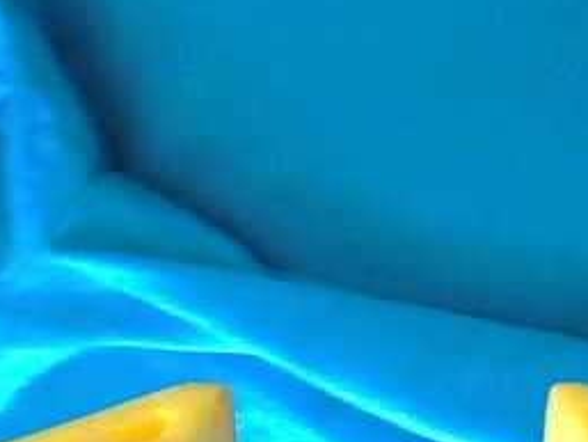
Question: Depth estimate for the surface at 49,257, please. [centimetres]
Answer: 22.1 cm

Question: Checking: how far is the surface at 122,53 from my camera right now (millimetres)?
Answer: 214 mm

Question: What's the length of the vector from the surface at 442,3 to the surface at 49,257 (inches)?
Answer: 4.5 in

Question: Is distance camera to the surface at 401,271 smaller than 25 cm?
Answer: yes

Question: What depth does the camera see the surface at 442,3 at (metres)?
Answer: 0.163 m

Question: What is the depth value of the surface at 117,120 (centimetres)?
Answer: 22.2 cm

